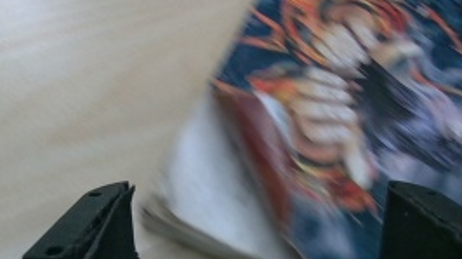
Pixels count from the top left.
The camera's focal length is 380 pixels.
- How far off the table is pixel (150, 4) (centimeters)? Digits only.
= 0.0
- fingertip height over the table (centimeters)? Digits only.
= 2.1
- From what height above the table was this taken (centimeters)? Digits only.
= 12.4
